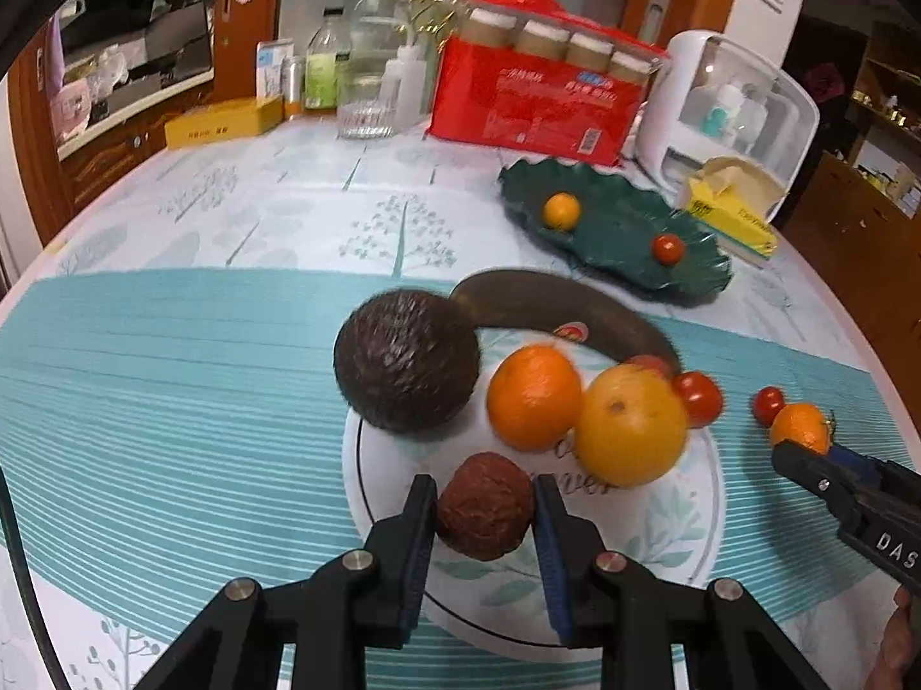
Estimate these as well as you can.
Width of the lychee at [485, 504] greater than 2.4 inches?
(A) Yes
(B) No
(B)
How far off is the lychee at [485, 504] from whoever took this picture?
(A) 4.1 inches
(B) 2.6 inches
(C) 6.4 inches
(D) 10.2 inches
(A)
